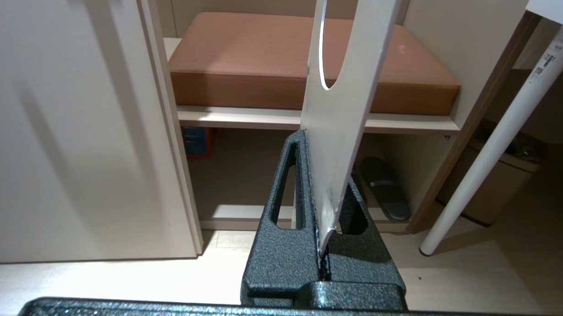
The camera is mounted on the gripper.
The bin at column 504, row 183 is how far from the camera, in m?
0.915m, roughly.

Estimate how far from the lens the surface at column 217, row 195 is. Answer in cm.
99.0cm from the camera.

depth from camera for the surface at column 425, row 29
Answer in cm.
The depth is 87.8cm.

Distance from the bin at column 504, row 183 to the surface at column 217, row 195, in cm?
I'd say 90.4cm.

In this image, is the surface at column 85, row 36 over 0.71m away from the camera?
nope

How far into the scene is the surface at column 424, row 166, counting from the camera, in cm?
The surface at column 424, row 166 sits about 86.0cm away.

